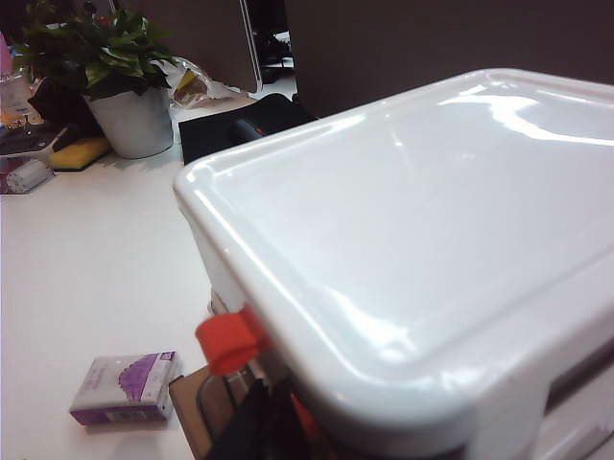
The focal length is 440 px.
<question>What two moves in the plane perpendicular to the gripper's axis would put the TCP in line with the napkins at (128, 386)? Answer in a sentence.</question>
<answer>It's 5.6 inches left and 8.3 inches down.</answer>
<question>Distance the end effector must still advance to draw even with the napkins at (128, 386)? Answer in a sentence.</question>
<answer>I'd say 6.6 inches.</answer>
